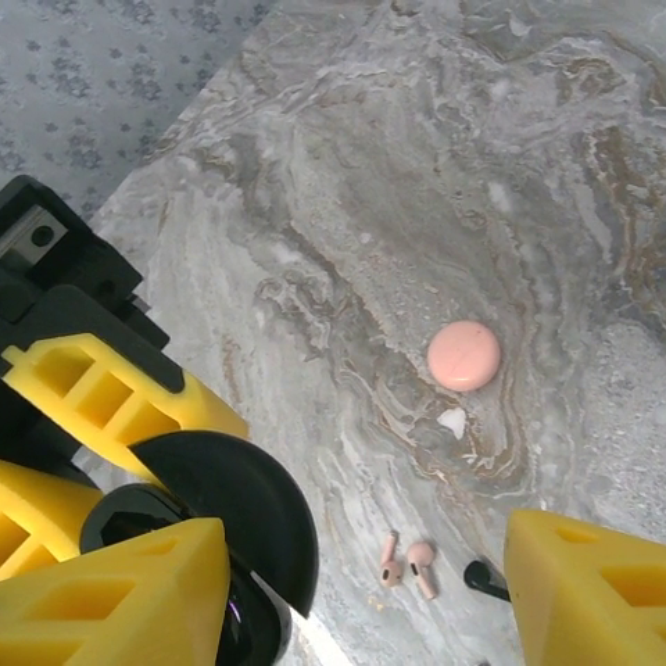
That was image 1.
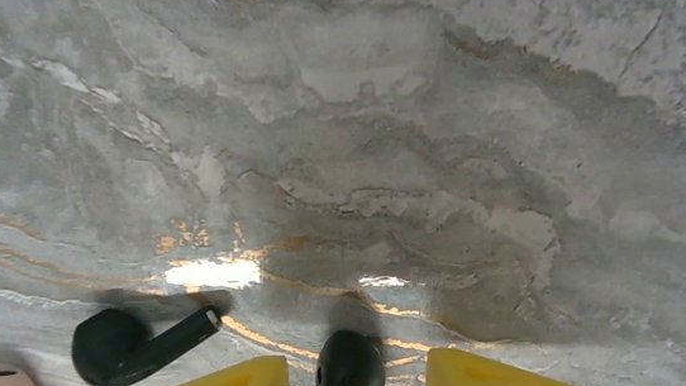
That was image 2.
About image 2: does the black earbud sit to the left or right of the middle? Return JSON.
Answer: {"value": "left"}
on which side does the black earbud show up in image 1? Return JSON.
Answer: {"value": "right"}
